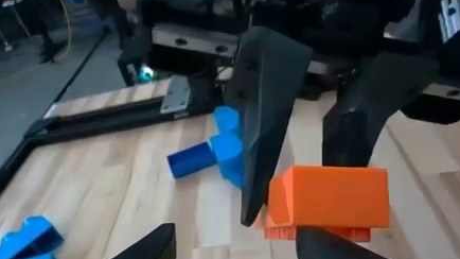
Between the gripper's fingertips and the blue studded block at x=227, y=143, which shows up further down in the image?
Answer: The gripper's fingertips are further down in the image.
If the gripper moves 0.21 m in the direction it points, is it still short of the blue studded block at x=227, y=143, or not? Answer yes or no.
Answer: Yes.
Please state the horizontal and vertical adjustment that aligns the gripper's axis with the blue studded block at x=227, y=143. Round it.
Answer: Go 2 cm right and 6 cm down.
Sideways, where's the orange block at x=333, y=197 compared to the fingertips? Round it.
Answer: About 3 cm right.
